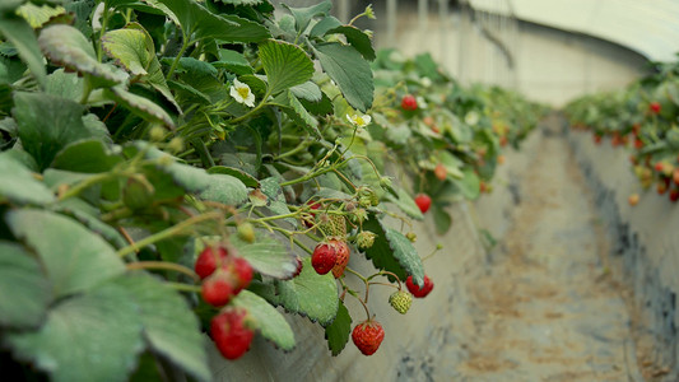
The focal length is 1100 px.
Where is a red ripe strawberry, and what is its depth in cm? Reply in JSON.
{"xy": [231, 332], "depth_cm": 72.4}
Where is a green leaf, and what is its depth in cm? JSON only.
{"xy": [65, 250], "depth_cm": 66.2}
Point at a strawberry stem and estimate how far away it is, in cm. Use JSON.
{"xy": [168, 232], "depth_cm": 73.2}
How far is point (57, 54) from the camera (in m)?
0.772
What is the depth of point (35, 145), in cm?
82.6
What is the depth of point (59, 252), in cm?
65.8
